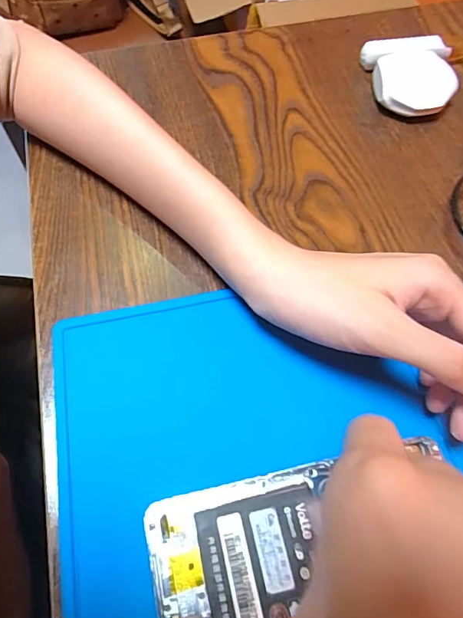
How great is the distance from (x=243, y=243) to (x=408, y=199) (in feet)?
0.475

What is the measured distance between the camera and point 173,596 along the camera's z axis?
19.8cm

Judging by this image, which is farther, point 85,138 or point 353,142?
point 353,142

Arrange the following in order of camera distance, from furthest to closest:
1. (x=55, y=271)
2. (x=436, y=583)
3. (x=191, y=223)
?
(x=55, y=271) > (x=191, y=223) > (x=436, y=583)

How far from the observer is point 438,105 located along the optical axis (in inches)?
12.35

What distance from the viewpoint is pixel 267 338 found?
9.87 inches

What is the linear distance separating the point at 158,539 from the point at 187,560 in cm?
1.5

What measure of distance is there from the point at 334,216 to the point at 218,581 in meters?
0.211

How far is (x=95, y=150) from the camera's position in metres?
0.252

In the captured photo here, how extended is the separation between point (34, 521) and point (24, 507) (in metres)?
0.015

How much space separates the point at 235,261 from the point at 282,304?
1.31 inches

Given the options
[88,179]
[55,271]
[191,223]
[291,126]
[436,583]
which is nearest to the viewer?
[436,583]

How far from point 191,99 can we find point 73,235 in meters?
0.151

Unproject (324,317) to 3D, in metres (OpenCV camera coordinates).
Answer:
(0.041, 0.002, 0.200)

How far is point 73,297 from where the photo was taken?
25.3 centimetres

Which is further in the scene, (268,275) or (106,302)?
(106,302)

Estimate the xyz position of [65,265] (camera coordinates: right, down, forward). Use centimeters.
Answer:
(-10.3, -2.8, 26.2)

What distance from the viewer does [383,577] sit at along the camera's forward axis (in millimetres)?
88

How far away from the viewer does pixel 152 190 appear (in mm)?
242

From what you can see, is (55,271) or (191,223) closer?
(191,223)

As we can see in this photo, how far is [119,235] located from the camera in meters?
0.271

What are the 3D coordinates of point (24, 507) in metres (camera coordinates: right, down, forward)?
(-0.191, 0.178, 0.416)

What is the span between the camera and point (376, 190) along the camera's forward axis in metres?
0.300
